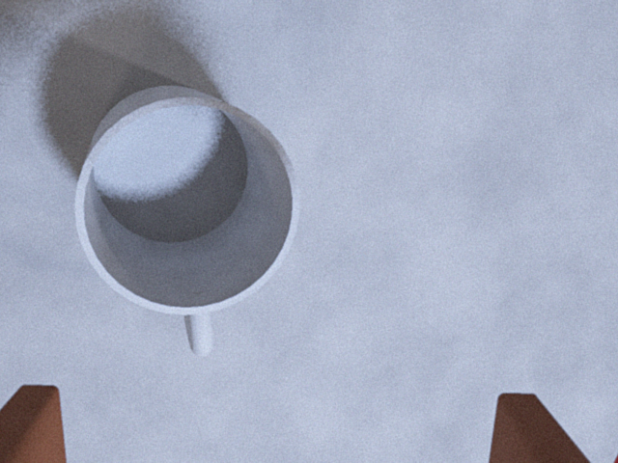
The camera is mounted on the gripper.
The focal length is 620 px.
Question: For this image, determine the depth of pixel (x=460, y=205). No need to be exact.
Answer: roughly 38 cm

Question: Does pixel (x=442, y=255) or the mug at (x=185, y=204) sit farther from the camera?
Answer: pixel (x=442, y=255)

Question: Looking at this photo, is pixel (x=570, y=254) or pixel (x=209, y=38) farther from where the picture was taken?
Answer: pixel (x=570, y=254)

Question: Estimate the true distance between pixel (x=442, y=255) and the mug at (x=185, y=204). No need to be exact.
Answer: roughly 16 cm

